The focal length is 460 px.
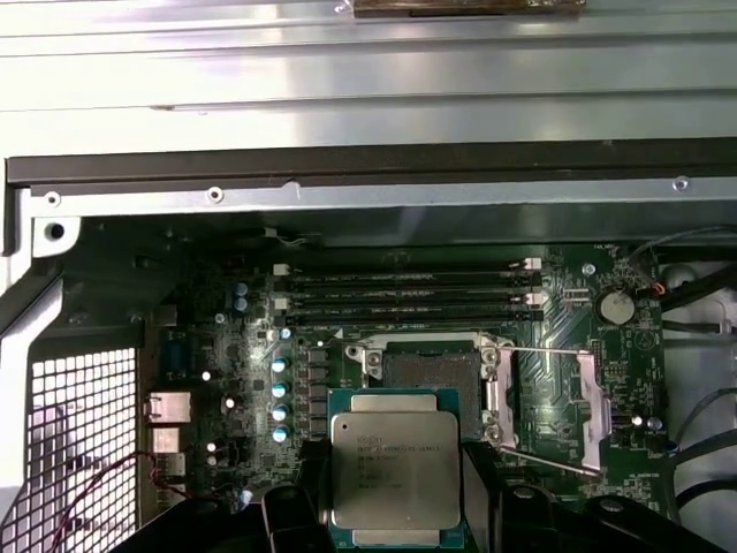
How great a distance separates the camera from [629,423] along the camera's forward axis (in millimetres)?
267

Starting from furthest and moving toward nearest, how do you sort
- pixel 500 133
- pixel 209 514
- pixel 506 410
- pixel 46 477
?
pixel 500 133, pixel 506 410, pixel 46 477, pixel 209 514

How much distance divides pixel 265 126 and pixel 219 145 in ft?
0.11

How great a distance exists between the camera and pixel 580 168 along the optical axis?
13.3 cm

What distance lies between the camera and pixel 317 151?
134 mm

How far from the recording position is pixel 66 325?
0.17 m

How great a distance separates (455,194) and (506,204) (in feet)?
0.05

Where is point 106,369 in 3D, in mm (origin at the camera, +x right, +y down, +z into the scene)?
(-127, 42, 219)

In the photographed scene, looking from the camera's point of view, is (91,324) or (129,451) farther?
(129,451)

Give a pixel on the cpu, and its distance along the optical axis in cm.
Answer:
(394, 467), 15.0 cm

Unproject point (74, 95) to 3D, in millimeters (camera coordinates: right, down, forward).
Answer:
(-200, -128, 306)

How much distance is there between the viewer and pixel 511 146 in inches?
5.25

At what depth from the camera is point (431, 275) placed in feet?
0.92

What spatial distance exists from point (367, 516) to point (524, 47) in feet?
0.99

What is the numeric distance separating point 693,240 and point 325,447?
0.875 ft

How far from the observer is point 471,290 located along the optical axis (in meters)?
0.28

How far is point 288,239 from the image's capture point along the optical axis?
0.855 ft

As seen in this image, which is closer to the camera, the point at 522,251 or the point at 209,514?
the point at 209,514
